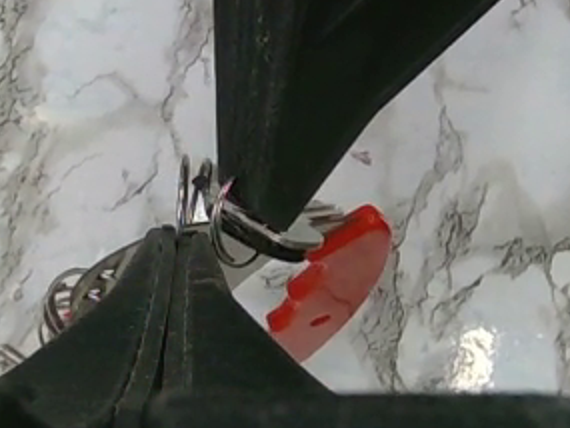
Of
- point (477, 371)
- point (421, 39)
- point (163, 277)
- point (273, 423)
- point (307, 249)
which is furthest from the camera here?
point (477, 371)

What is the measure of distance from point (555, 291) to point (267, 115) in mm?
231

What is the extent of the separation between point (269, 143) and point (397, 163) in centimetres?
22.0

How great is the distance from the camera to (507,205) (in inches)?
13.54

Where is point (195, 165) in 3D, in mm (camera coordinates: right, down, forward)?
(-39, -21, 334)

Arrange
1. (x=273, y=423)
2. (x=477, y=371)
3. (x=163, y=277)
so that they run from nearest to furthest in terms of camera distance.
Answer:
(x=273, y=423) < (x=163, y=277) < (x=477, y=371)

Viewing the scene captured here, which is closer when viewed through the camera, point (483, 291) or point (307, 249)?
point (307, 249)

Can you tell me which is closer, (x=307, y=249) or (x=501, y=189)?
(x=307, y=249)

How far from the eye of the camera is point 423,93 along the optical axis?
36.6 centimetres

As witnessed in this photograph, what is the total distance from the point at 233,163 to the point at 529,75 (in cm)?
27.3

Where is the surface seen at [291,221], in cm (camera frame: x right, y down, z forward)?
(0.1, 0.1, 14.6)

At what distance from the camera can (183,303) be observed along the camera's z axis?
0.107 metres

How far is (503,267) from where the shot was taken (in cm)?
33.0

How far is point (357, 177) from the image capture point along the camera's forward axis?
341mm

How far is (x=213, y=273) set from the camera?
0.122m

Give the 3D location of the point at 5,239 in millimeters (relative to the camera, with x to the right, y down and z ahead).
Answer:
(-113, 10, 309)

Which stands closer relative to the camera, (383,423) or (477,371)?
(383,423)

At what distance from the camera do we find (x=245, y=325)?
0.099m

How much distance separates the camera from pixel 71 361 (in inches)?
3.40

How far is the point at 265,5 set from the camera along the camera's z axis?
0.123 meters

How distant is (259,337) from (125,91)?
0.885 ft

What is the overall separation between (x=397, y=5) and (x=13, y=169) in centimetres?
22.9

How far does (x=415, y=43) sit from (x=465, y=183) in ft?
0.685
